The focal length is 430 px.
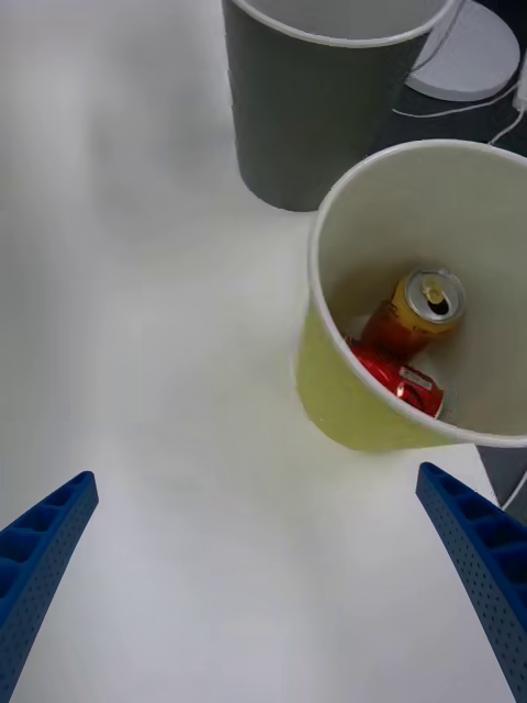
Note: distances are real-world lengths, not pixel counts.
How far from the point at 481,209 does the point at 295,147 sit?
0.714ft

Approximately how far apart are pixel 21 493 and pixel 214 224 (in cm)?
37.4

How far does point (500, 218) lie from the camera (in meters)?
0.327

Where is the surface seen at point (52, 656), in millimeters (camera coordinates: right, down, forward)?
(-179, 260, 368)

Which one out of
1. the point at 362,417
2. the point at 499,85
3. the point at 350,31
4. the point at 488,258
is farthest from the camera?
the point at 499,85

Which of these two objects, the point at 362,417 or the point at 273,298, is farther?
the point at 273,298

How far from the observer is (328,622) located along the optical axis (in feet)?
1.303

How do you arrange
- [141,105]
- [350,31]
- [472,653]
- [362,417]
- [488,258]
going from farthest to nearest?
[141,105] → [350,31] → [472,653] → [488,258] → [362,417]

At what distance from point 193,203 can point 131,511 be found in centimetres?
38.0

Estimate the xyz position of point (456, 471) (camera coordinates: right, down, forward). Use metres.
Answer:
(0.213, 0.126, 0.463)

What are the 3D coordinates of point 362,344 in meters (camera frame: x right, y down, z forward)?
(0.110, -0.011, 0.458)

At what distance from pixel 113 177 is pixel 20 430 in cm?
33.9

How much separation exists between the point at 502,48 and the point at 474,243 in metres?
0.610

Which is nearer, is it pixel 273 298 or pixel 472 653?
pixel 472 653

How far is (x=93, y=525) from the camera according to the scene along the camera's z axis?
0.410 metres

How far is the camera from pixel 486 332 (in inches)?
15.28

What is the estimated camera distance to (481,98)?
0.697 metres

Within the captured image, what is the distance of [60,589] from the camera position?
1.270 ft

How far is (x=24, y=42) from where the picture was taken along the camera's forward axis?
0.634 metres

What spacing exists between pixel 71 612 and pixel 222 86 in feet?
2.302

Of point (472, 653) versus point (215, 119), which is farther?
point (215, 119)

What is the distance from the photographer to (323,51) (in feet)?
1.134

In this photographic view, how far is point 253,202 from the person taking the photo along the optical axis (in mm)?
570
